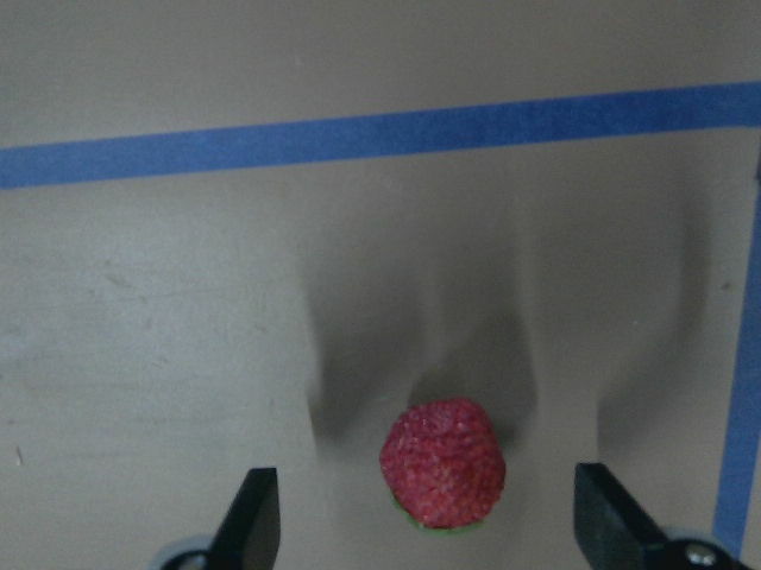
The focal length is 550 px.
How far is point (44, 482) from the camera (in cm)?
17.2
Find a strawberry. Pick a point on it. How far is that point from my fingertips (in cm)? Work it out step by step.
Where the fingertips would meet: at (424, 485), depth ≈ 16.0 cm
Strawberry: at (442, 463), depth ≈ 13.3 cm
Forward = object depth - fingertip depth = 13.3 - 16.0 = -2.7 cm
Right of the fingertips ≈ 0.2 cm
Down from the fingertips ≈ -1.5 cm
Total distance = √(forward² + right² + down²) = √((-2.7)² + 0.2² + (-1.5)²) = 3.1 cm
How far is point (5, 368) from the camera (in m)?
0.16
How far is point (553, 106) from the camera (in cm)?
13.3
